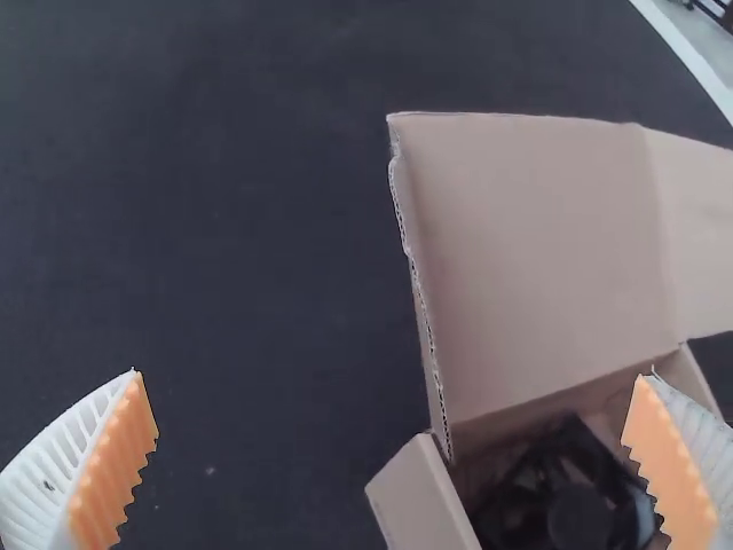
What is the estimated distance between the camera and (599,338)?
0.944 feet

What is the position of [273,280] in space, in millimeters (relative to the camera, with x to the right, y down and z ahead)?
(-72, -4, 369)

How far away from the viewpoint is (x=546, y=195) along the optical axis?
0.894ft

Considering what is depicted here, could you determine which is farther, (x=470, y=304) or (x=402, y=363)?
(x=402, y=363)

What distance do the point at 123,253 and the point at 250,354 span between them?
0.329ft

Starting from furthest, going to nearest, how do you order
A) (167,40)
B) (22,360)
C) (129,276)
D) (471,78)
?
(471,78) → (167,40) → (129,276) → (22,360)

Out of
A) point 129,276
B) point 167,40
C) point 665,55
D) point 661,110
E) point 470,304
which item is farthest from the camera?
point 665,55

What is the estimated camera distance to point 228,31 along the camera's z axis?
19.42 inches

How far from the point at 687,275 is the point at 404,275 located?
17.8 centimetres

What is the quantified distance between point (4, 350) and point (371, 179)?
27.8cm

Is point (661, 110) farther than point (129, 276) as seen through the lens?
Yes

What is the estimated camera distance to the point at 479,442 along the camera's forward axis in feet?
1.007

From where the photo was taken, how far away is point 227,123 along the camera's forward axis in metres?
0.429

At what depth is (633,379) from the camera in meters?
0.343

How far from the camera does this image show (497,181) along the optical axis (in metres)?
0.261

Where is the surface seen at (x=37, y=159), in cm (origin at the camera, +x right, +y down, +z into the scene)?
(-24.6, -8.7, 35.9)

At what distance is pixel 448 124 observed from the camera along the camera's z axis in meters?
0.251

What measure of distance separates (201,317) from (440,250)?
15.9 centimetres

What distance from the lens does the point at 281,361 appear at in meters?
0.342

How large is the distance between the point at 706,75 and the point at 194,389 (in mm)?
824

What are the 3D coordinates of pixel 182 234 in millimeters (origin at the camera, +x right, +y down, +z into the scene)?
(-130, -32, 366)

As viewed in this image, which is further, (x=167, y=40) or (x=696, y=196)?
(x=167, y=40)

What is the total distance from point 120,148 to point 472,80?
0.322 meters
